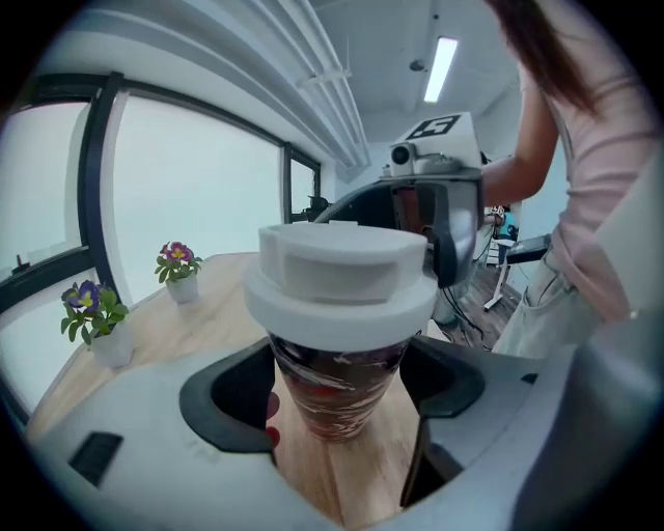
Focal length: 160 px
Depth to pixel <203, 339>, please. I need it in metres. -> 0.218 metres
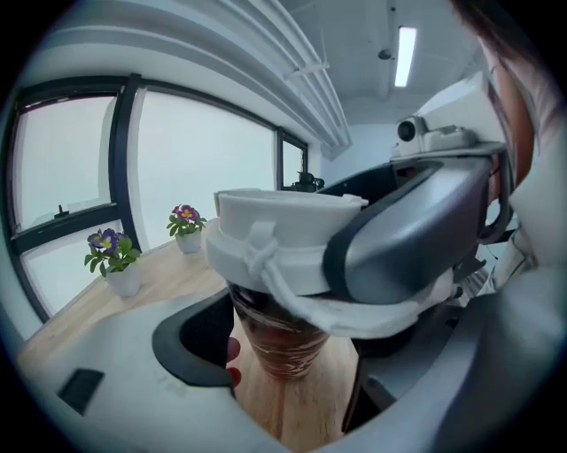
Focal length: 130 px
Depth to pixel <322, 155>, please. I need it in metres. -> 2.475 metres
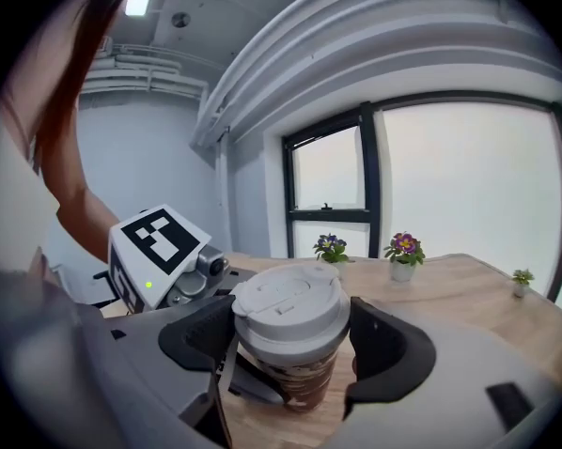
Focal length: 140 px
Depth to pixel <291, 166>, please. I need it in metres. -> 1.478 metres
